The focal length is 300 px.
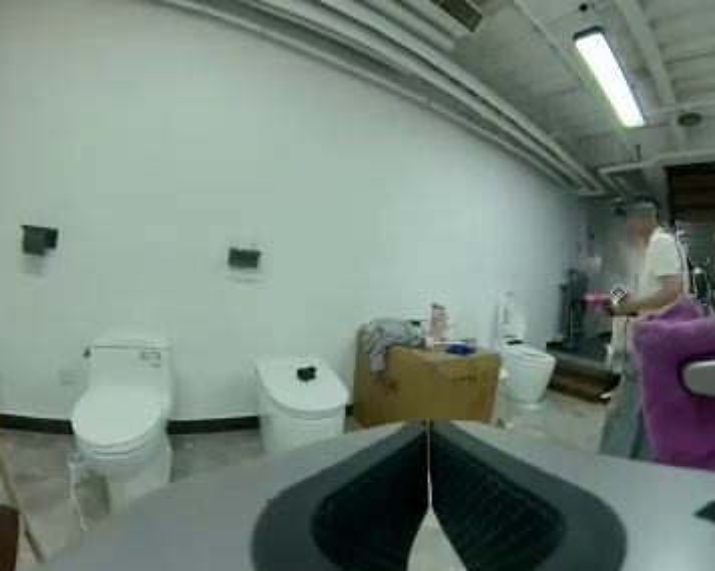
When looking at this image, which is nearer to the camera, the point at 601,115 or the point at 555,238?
the point at 601,115

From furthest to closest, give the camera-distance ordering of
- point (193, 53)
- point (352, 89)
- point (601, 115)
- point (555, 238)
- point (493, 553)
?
point (555, 238) > point (601, 115) > point (352, 89) > point (193, 53) > point (493, 553)

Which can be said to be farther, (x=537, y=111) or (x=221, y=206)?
(x=537, y=111)

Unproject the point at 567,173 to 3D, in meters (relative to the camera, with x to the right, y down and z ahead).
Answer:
(2.471, -1.375, 2.940)

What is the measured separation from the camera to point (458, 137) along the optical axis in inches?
95.95

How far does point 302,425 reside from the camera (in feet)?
4.04

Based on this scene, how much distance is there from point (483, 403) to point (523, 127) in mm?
2317

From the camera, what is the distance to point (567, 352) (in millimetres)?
3277

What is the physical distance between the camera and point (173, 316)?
1.62 metres

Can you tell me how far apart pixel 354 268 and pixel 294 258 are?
0.42m

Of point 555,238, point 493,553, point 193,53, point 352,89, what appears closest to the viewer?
point 493,553

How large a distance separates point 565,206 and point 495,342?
2365 millimetres

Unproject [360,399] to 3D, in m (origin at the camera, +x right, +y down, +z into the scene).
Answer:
(0.004, 0.792, 2.073)

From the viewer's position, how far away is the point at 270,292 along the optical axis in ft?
6.09

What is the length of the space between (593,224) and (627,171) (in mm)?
1590

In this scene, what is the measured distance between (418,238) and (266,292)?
1196 millimetres

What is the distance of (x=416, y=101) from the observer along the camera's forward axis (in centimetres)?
219.7

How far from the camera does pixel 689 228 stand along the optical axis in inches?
84.57

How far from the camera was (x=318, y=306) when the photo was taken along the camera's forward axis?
2003 mm

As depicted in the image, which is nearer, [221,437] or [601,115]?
[221,437]

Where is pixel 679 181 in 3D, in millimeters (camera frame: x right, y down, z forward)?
(3903, -1320, 2310)

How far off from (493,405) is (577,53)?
2.67 m

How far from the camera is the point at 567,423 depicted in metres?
2.01
